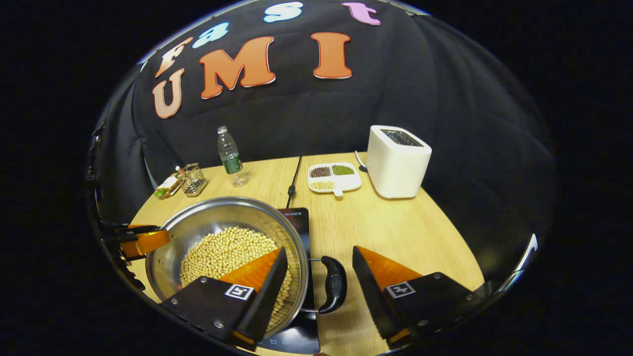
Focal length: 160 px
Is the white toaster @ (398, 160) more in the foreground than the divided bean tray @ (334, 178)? yes
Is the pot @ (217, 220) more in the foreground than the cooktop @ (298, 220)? yes
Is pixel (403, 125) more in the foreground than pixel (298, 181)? no
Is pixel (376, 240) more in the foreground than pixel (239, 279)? no
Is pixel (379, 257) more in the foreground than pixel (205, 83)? yes
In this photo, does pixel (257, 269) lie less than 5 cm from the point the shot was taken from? no
